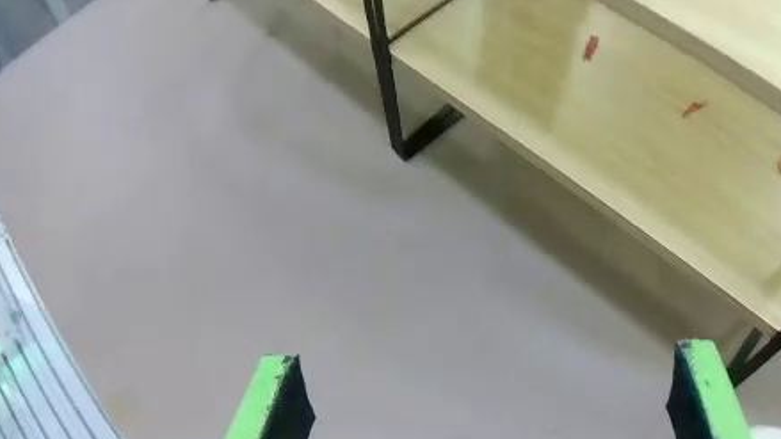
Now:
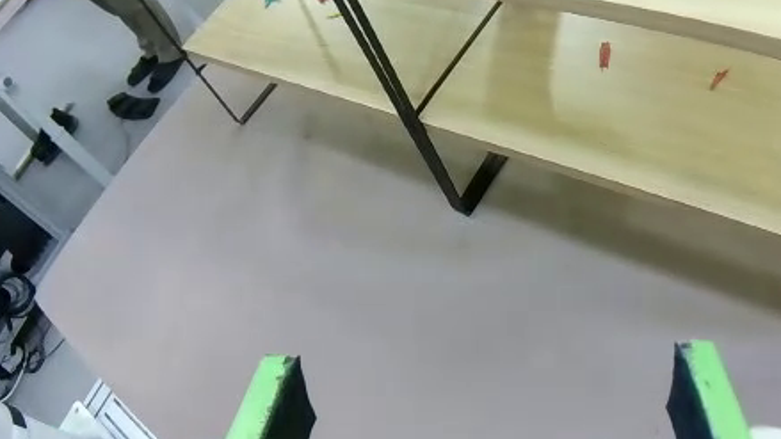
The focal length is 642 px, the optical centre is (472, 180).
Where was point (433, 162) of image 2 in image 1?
[388, 97]
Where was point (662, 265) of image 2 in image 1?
[578, 269]
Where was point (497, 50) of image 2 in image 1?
[487, 7]
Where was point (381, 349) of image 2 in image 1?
[279, 264]
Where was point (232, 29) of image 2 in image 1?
out of view
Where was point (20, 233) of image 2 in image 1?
out of view
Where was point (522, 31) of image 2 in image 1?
out of view
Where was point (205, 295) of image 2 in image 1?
[123, 159]
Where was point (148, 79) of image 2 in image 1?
out of view
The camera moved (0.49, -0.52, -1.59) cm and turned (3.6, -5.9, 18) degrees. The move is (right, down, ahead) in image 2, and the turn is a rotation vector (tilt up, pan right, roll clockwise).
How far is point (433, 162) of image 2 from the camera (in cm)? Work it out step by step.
In image 1: (388, 97)
Lens distortion: small
Corrected for the turn = (388, 97) rotated by (-3.6, 5.9, -18) degrees = (439, 157)
Shift in x = 439 - 433 = 6 px, too small to triangulate
Depth: about 62.5 cm
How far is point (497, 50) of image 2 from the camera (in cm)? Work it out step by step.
In image 1: (487, 7)
Lens distortion: small
Corrected for the turn = (487, 7) rotated by (-3.6, 5.9, -18) degrees = (504, 42)
Shift in y = 42 - 50 = -8 px, too small to triangulate
Depth: about 60.2 cm
